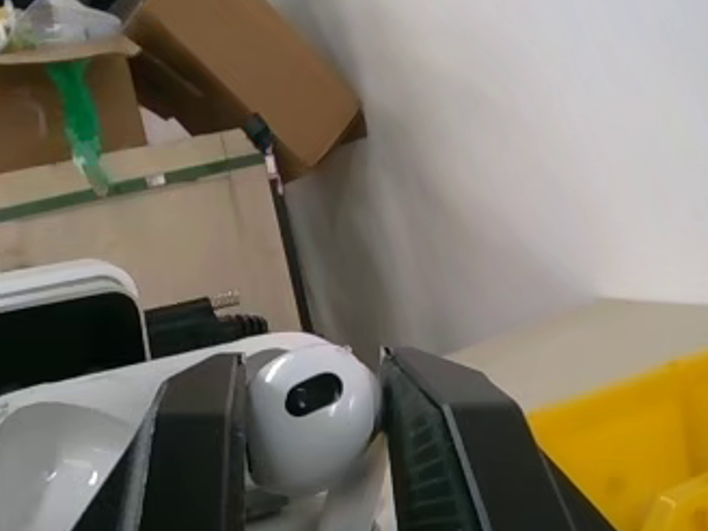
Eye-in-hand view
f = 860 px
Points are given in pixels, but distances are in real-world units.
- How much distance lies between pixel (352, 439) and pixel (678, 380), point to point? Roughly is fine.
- They're about 16 inches apart.
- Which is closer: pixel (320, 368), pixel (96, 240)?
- Pixel (320, 368) is nearer the lens.
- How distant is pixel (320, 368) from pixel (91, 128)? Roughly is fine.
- Best guess: 37 inches.
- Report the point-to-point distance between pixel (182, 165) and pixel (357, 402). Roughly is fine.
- About 38 inches apart.
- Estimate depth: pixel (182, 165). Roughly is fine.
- Its depth is about 40 inches.
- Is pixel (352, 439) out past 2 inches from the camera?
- yes
